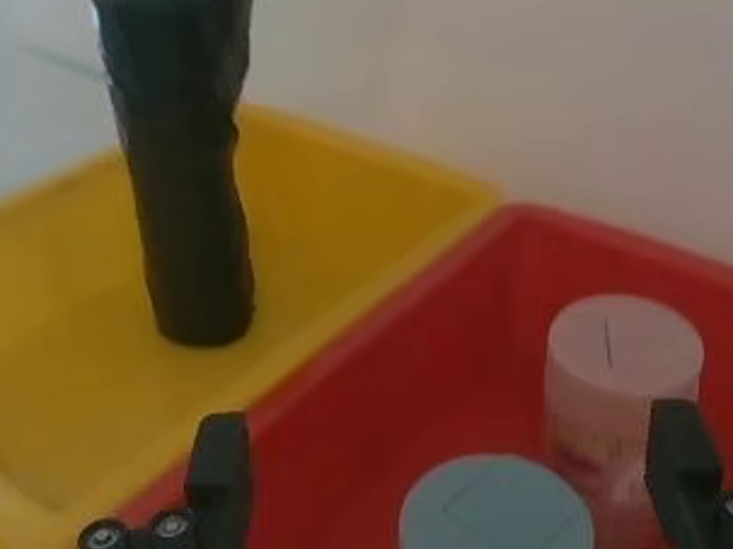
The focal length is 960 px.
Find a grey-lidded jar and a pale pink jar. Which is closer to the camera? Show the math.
Grey-lidded jar: at (499, 533), depth ≈ 24.8 cm
Pale pink jar: at (622, 378), depth ≈ 30.1 cm
Compare the depths: 24.8 < 30.1
Closer to the camera: grey-lidded jar
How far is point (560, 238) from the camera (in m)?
0.395
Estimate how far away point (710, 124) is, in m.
0.405
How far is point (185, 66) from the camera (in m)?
0.350
